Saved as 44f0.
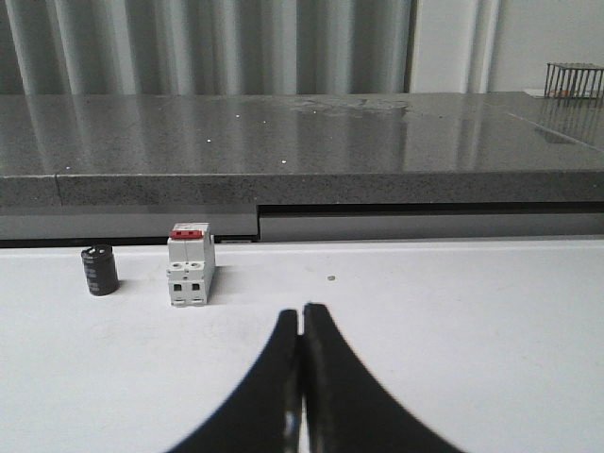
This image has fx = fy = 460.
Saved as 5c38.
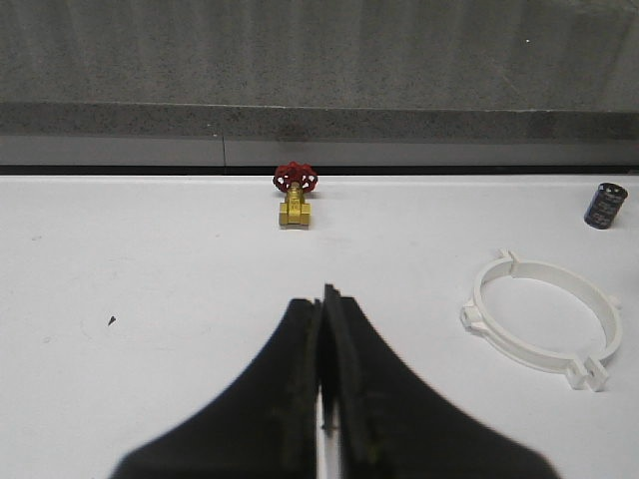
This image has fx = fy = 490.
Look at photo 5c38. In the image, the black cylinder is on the right.
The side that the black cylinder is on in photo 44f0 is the left.
